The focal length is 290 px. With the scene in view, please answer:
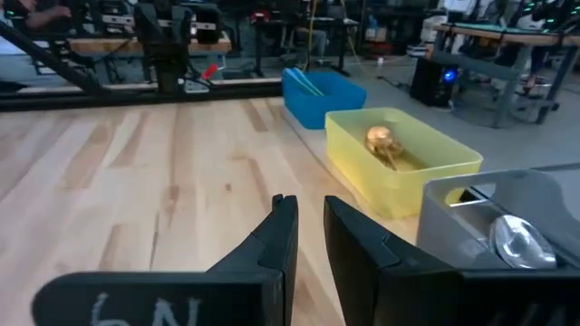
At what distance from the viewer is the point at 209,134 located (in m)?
0.49

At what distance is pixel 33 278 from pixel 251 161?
10.08 inches

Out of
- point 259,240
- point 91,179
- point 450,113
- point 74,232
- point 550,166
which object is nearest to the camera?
point 259,240

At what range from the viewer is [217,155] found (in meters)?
0.43

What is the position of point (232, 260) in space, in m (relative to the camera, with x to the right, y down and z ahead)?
(-0.011, 0.021, 0.061)

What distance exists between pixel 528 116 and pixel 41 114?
3772mm

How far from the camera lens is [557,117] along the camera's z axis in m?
2.93

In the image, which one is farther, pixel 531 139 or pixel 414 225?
pixel 531 139

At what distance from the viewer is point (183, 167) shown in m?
0.40

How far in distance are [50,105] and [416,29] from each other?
5157mm

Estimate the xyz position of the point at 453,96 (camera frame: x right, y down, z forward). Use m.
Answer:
(1.916, -0.738, 3.380)

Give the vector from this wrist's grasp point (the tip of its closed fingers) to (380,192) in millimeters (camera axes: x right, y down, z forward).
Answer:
(92, 17, 219)

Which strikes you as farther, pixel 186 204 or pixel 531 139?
pixel 531 139

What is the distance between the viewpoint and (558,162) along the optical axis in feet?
6.91

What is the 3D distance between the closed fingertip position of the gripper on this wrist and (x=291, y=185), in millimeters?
262

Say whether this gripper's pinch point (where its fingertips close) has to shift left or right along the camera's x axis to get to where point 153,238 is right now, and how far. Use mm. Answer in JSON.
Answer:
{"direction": "left", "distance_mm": 141}

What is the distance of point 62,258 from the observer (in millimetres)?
261

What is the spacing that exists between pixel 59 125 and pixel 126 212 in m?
0.32

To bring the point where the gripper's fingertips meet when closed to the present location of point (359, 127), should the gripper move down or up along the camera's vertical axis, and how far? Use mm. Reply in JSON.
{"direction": "up", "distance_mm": 73}

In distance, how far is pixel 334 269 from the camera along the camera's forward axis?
9.3 cm

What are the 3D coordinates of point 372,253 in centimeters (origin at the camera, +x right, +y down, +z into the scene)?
(1.9, 2.1, 6.6)

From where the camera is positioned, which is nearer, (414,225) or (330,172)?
(414,225)

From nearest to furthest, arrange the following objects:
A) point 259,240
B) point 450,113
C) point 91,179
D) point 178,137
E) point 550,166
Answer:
1. point 259,240
2. point 91,179
3. point 178,137
4. point 550,166
5. point 450,113

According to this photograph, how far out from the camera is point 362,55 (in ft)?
15.04

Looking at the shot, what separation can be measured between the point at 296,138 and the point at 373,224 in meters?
0.41

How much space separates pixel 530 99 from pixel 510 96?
41.9 centimetres

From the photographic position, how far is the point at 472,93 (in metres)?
3.40
